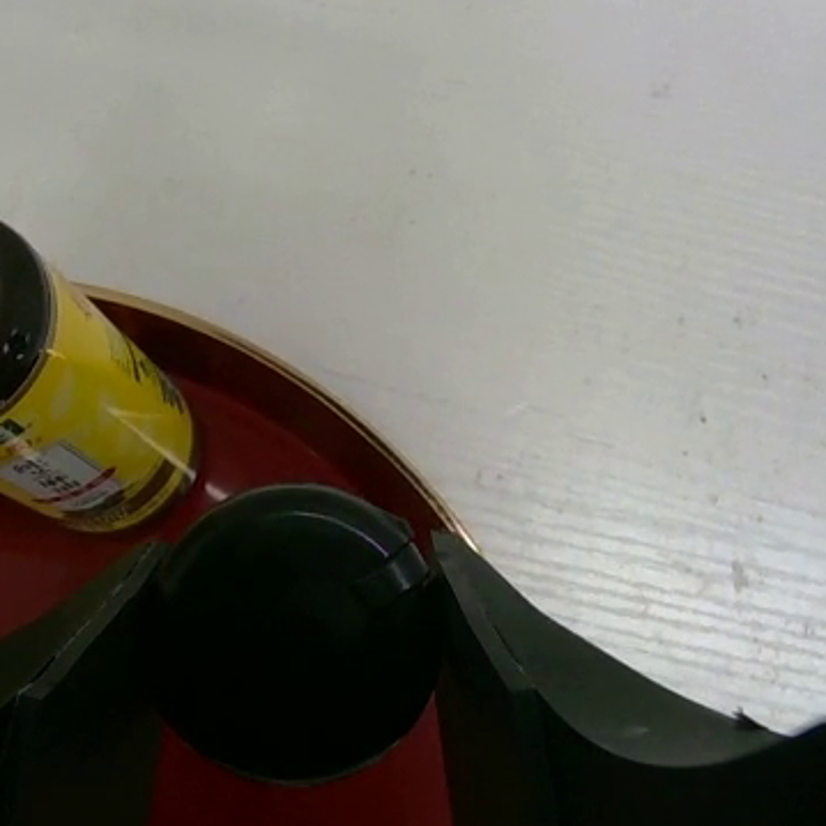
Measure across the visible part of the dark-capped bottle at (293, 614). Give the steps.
True size ≈ 4.0 cm
Opposite edges: (293, 486), (293, 783)
Size in pixels = 783 - 486 = 297 px
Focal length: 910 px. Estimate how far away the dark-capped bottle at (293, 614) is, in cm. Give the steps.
Distance = focal length · true size / size in pixels = 910 · 4.0 / 297 = 12.3 cm
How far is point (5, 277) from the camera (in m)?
0.132
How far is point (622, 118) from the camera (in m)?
0.252
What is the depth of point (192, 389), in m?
0.239
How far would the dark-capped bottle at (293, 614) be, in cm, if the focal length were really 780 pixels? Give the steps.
Distance = focal length · true size / size in pixels = 780 · 4.0 / 297 = 10.5 cm
